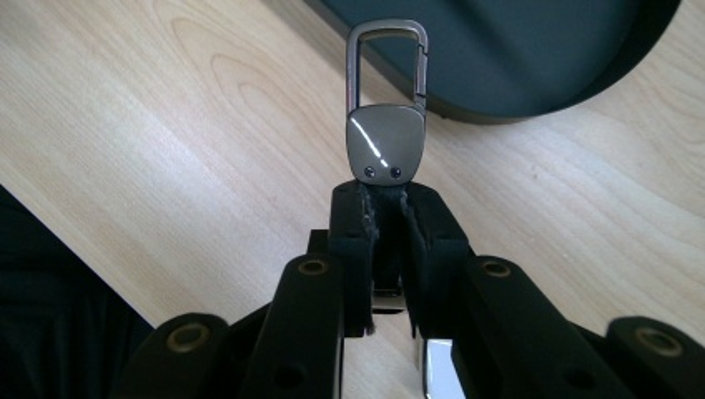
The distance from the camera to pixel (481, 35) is 7.6 inches.
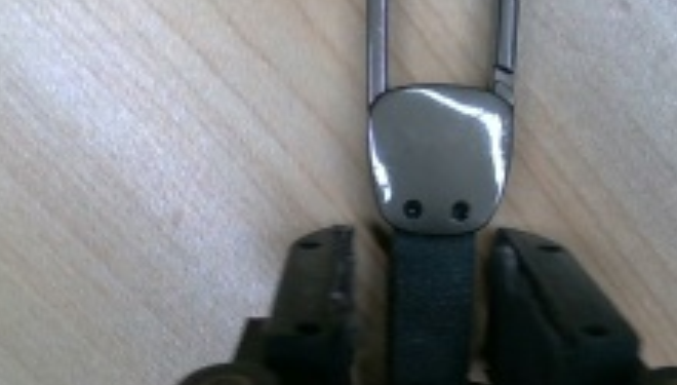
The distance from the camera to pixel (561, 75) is 4.0 inches.
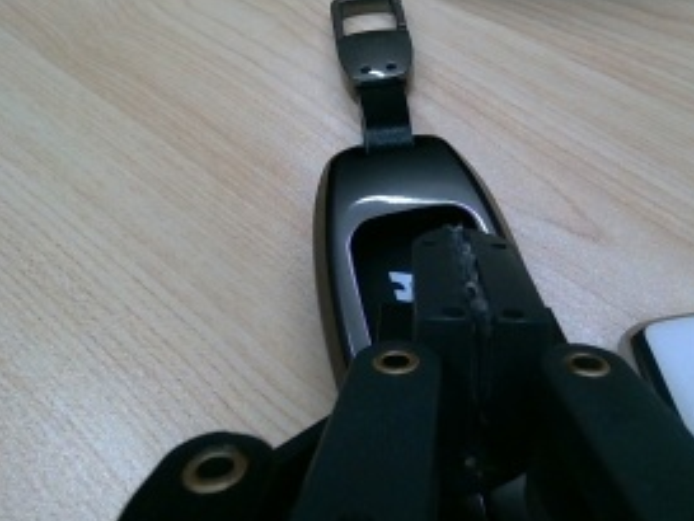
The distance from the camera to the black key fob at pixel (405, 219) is 4.0 inches.
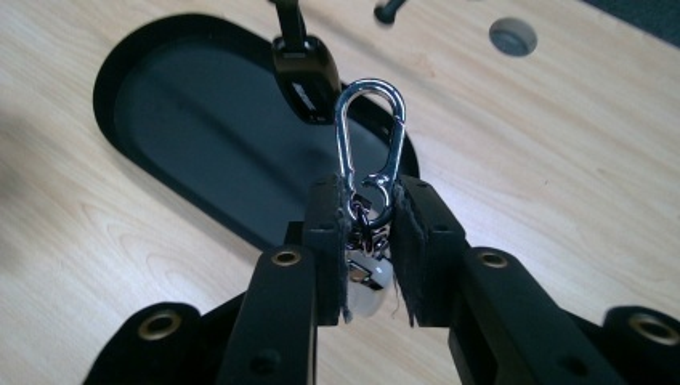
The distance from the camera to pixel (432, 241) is 2.9 inches.
